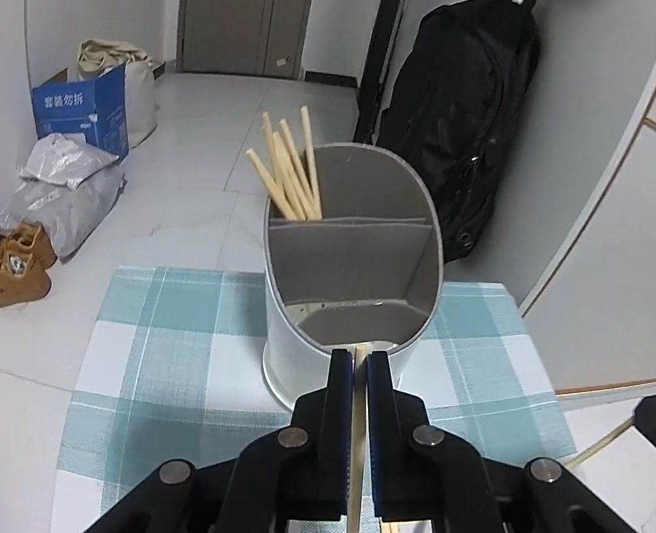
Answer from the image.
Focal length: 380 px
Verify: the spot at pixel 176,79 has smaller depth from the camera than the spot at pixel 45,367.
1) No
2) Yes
1
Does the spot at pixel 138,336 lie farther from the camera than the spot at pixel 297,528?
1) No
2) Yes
2
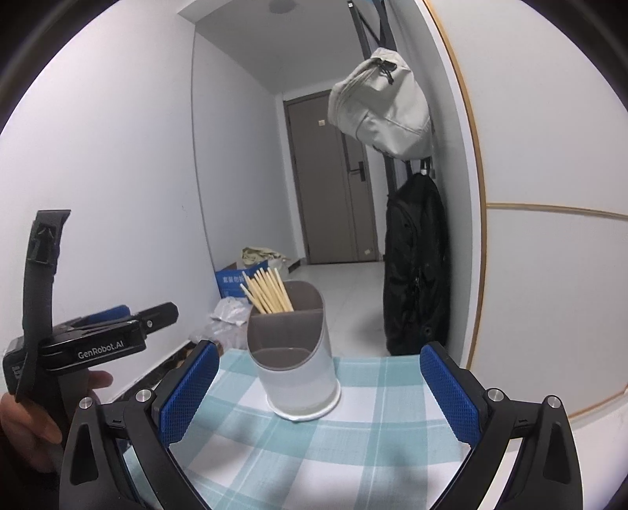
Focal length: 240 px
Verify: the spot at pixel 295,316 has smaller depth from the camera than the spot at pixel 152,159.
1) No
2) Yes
2
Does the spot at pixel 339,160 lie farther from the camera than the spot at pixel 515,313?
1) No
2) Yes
2
